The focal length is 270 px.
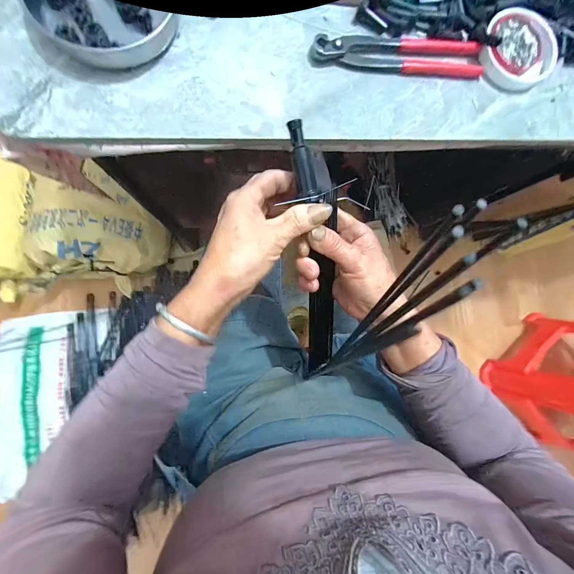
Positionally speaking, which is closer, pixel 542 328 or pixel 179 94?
pixel 179 94

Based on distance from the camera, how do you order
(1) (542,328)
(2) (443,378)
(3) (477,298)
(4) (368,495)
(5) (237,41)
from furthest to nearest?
(3) (477,298)
(1) (542,328)
(5) (237,41)
(2) (443,378)
(4) (368,495)

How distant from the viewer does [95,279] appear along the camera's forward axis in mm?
945

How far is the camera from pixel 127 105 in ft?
0.92

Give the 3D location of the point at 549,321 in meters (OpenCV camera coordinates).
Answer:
(1.060, 0.137, 1.099)

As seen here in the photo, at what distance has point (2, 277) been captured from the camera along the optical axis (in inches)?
35.22

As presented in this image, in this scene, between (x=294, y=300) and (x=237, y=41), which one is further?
(x=294, y=300)

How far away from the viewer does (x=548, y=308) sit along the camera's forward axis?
1.34m

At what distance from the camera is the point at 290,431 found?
0.30 m

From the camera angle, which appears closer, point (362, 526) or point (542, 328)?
point (362, 526)

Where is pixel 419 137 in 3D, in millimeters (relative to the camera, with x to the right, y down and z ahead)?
(152, -172, 313)

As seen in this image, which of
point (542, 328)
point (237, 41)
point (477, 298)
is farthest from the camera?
point (477, 298)

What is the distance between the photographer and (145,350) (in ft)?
0.68

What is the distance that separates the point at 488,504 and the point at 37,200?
3.743 ft

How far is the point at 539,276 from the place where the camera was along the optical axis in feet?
3.98

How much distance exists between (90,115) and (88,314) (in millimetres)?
925

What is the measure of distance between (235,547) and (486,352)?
1401 mm

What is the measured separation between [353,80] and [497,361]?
1.24m

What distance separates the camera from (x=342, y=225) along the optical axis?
0.876 ft

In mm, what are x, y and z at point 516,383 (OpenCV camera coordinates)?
(895, 378, 1063)

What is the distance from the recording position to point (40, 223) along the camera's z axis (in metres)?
0.78

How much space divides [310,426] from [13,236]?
1.17 m

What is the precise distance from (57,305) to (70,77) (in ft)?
3.25
